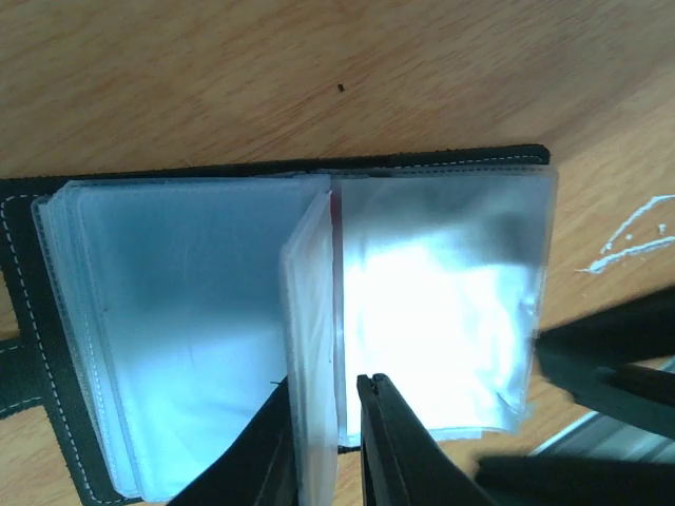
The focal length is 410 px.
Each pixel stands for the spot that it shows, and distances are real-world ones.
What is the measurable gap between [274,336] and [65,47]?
3.39 inches

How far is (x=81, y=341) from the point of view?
10.7cm

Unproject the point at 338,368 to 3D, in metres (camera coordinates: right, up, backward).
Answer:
(0.001, -0.038, -0.131)

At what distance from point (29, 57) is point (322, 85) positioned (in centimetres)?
6.7

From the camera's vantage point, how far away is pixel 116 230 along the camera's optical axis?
9.8 centimetres

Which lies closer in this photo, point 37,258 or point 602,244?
point 37,258

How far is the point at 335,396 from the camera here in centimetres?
13.4

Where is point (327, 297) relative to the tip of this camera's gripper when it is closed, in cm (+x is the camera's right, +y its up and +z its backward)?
(-0.3, 2.0, -2.3)

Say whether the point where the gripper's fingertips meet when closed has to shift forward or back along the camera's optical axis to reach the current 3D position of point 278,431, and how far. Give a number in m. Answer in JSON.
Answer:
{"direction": "back", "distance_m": 0.029}

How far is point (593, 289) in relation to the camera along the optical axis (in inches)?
6.41

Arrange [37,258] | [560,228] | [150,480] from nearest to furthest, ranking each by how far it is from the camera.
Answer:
[37,258] < [150,480] < [560,228]

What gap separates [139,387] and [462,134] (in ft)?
0.391

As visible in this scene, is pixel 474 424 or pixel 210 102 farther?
pixel 474 424

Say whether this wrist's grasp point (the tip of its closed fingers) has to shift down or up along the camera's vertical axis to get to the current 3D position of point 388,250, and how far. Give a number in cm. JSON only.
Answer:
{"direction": "up", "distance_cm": 3.4}

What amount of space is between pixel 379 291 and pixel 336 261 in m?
0.016

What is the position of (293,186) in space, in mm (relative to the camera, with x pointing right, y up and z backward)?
(-10, 16, -104)

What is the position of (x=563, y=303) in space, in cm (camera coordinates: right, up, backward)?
(9.0, -2.1, -16.1)

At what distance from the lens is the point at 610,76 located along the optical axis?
5.28 inches

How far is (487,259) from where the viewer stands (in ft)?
0.401

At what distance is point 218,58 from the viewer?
0.101 m

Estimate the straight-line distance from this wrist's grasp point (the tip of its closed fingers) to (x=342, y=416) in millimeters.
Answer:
47

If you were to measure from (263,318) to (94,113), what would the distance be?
0.066 metres

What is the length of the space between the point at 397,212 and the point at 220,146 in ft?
0.168

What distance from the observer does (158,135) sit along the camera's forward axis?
103mm

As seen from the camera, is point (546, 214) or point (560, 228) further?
point (560, 228)

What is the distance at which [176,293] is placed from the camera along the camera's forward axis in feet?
0.347

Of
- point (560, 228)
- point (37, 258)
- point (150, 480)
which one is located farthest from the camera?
point (560, 228)
